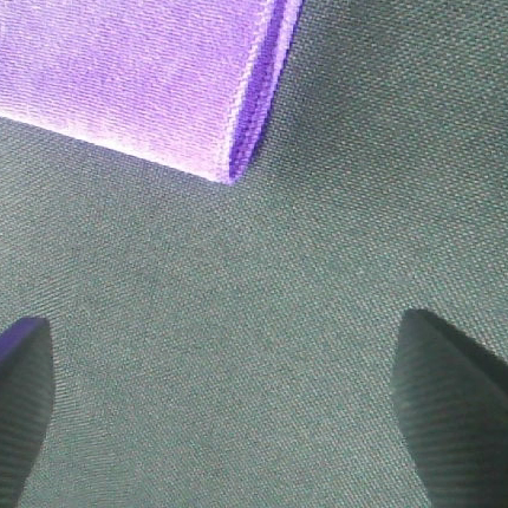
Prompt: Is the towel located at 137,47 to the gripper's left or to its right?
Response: left

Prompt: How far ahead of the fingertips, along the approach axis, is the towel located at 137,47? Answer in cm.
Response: 13.5

